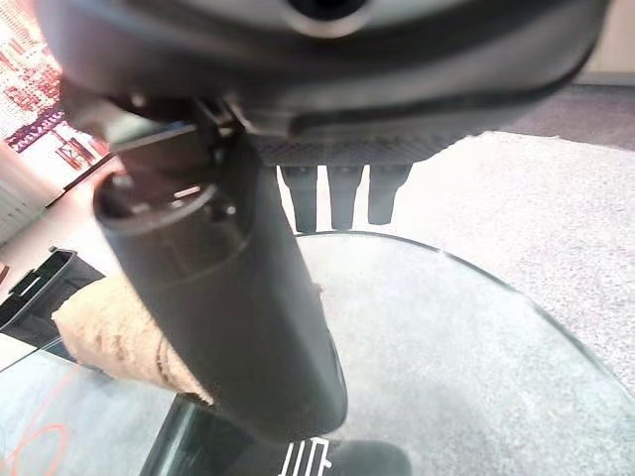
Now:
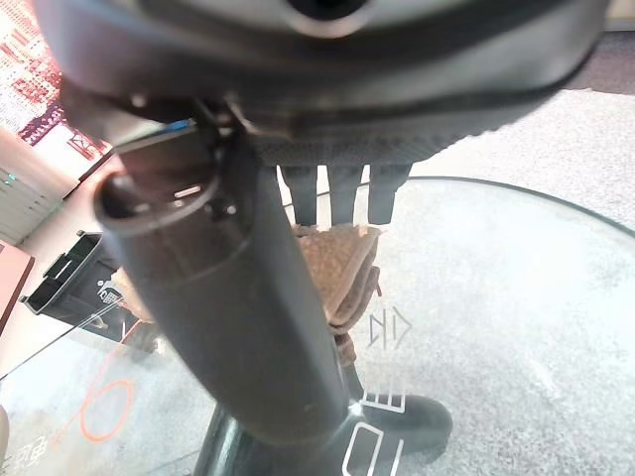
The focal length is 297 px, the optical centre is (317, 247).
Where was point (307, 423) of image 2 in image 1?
on the gripper
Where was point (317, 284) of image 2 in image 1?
hidden
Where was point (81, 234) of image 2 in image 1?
[53, 250]
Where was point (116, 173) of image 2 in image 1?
on the gripper
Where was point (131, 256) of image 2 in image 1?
on the gripper
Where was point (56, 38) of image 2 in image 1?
on the gripper
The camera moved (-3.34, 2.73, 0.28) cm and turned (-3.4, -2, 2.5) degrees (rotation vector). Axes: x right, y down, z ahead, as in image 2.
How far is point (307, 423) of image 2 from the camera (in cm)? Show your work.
In image 1: it moves with the camera, so can't triangulate
Depth ≈ 9.7 cm
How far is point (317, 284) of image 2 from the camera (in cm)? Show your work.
In image 1: hidden, so can't triangulate
Depth ≈ 12.1 cm
